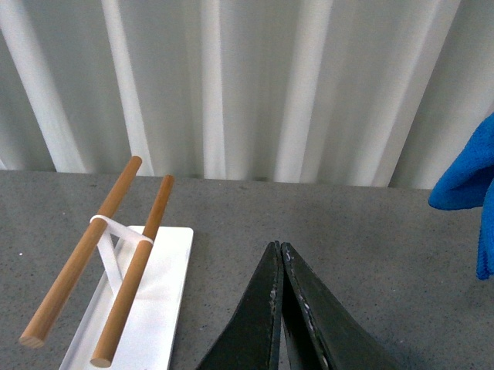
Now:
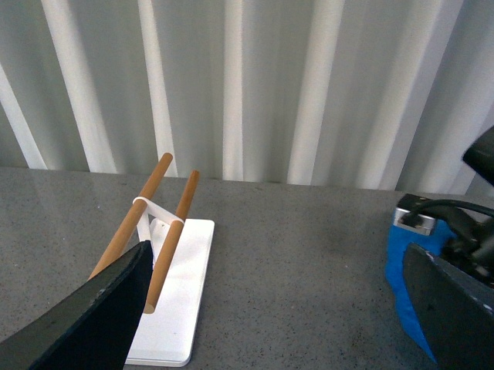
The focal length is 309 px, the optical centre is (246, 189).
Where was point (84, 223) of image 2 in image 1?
[46, 233]
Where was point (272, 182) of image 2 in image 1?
[257, 179]
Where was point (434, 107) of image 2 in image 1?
[432, 98]
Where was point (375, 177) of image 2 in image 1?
[368, 173]
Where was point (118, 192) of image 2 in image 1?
[87, 195]
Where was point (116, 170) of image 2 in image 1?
[84, 170]
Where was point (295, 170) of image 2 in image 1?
[282, 166]
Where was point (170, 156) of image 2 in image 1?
[139, 159]
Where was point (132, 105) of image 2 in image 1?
[99, 98]
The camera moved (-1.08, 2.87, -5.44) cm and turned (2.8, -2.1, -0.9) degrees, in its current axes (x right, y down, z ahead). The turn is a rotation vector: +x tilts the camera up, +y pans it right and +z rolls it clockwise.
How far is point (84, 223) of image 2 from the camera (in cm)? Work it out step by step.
Match in image 1: (46, 233)
Lens distortion: small
With the camera's turn undone = (46, 233) rotated by (-2.8, 2.1, 0.9) degrees = (59, 244)
Parallax in x = 59 − 84 = -25 px
Pixels from centre = 59 − 246 = -187 px
Depth = (focal length × move right − pixels from centre × move ahead) / parallax = (309 × (-1.08) − (-187) × (-5.44)) / (-25) = (-333.72 − 1017.28) / (-25) = -1351 / (-25) = 54.0 cm
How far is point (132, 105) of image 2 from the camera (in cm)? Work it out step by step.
Match in image 1: (99, 98)
Lens distortion: small
With the camera's turn undone = (99, 98) rotated by (-2.8, 2.1, 0.9) degrees = (116, 113)
Parallax in x = 116 − 132 = -16 px
Pixels from centre = 116 − 246 = -130 px
Depth = (focal length × move right − pixels from centre × move ahead) / parallax = (309 × (-1.08) − (-130) × (-5.44)) / (-16) = (-333.72 − 707.2) / (-16) = -1040.92 / (-16) = 65.1 cm
